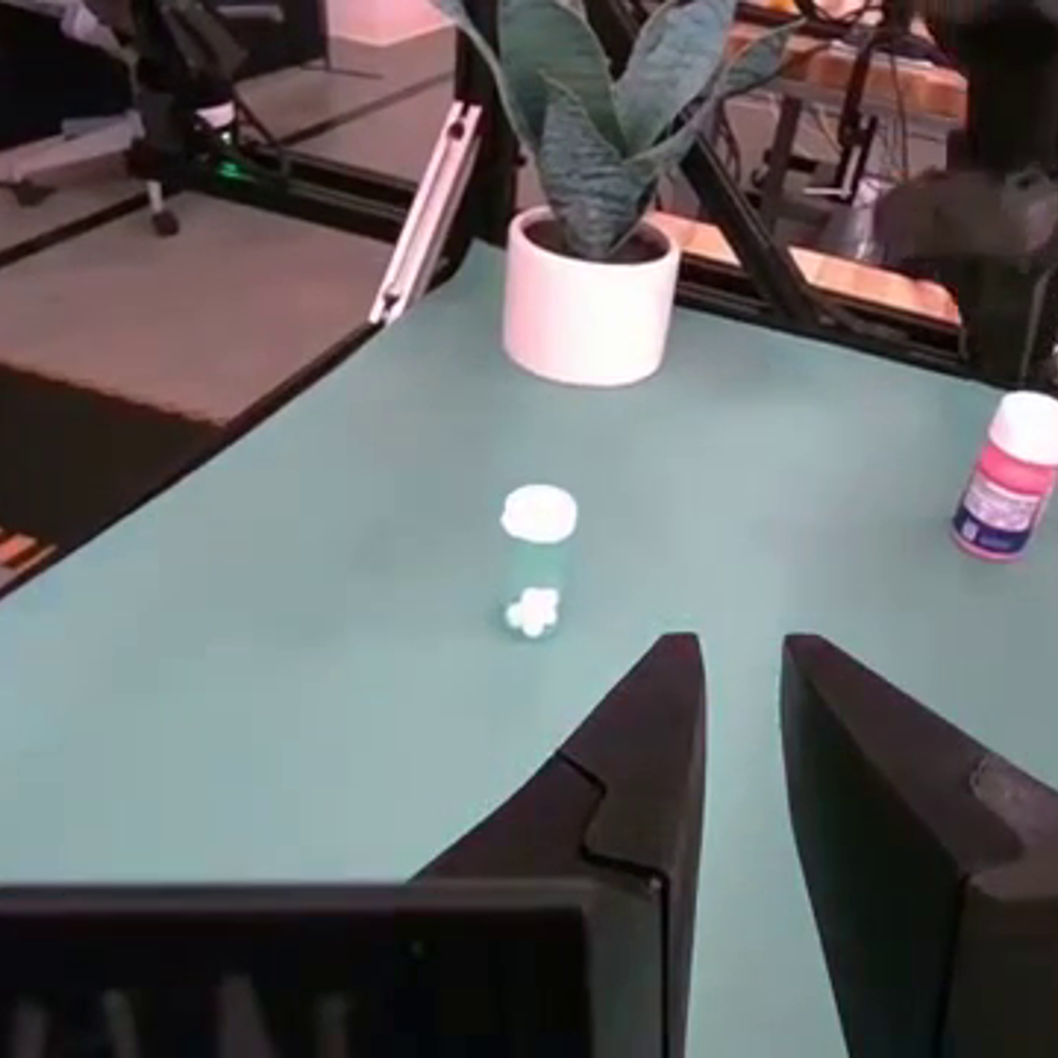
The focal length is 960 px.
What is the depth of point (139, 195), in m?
2.729
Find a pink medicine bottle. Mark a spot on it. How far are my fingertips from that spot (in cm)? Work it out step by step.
Where the fingertips would meet: pixel (761, 688), depth ≈ 10.9 cm
Pink medicine bottle: pixel (1018, 480), depth ≈ 44.8 cm
Forward = object depth - fingertip depth = 44.8 - 10.9 = 33.9 cm
Right of the fingertips ≈ 15.3 cm
Down from the fingertips ≈ -3.9 cm
Distance = √(forward² + right² + down²) = √(33.9² + 15.3² + (-3.9)²) = 37.4 cm
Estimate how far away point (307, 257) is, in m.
2.558
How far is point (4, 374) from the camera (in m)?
1.959
